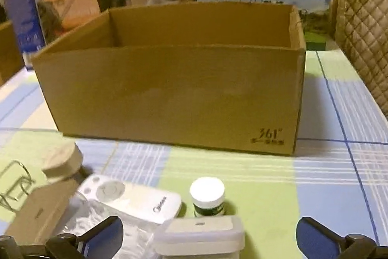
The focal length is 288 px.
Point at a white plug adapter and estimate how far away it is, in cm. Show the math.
Pixel: (201, 240)
Opposite edges: (153, 248), (244, 240)
Apparent size = √((244 - 153)² + (248 - 240)²) = 91 px
Physical size ≈ 6.2 cm
Distance from the camera = focal length · physical size / apparent size = 288 · 6.2 / 91 = 19.6 cm
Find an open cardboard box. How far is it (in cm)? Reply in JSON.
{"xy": [172, 93], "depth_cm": 29.7}
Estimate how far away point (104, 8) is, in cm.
50.5
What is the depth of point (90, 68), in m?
0.30
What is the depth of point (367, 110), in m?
0.38
